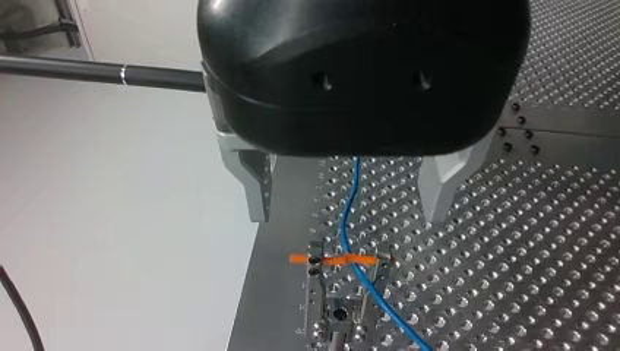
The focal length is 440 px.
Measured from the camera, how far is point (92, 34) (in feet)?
5.860

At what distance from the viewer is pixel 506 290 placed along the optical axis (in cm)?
36.6

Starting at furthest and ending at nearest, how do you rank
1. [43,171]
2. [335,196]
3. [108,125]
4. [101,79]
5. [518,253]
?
1. [108,125]
2. [43,171]
3. [101,79]
4. [335,196]
5. [518,253]

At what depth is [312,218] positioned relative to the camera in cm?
41.1

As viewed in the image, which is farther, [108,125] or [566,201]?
[108,125]

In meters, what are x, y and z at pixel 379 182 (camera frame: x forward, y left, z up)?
(0.454, -0.066, 0.007)

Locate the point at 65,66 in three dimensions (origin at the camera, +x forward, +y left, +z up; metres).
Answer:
(0.666, 0.373, 0.184)

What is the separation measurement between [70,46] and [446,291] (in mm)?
2250

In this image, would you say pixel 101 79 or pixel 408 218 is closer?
pixel 408 218

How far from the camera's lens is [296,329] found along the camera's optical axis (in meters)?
0.326

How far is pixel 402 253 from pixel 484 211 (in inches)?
4.09

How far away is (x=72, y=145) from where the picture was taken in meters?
1.563

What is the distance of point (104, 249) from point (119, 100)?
797 millimetres

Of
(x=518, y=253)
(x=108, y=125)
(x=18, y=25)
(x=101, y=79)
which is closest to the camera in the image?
(x=518, y=253)

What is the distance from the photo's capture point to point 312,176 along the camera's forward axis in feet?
1.495

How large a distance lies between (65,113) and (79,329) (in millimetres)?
1023

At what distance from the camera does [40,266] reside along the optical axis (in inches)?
45.71

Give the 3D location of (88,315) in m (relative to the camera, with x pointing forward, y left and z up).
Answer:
(1.033, 0.525, -0.292)

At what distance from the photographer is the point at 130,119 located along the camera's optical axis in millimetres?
1685

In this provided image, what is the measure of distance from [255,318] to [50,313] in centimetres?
92.9

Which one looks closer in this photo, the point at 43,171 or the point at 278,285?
the point at 278,285

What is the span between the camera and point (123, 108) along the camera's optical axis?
1.732m

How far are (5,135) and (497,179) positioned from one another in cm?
173.9
